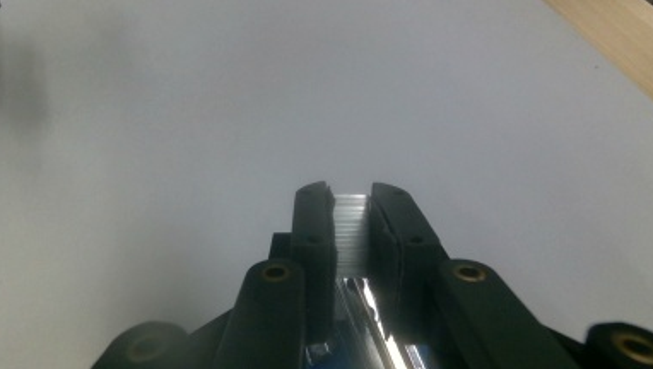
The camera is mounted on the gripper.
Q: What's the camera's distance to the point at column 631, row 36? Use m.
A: 0.281 m
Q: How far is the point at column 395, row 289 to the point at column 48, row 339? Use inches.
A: 6.6 in
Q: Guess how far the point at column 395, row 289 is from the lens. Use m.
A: 0.077 m
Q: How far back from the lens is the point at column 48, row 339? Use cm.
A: 16.0 cm
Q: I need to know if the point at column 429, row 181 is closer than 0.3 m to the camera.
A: yes
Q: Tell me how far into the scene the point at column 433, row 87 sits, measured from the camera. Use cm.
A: 23.2 cm
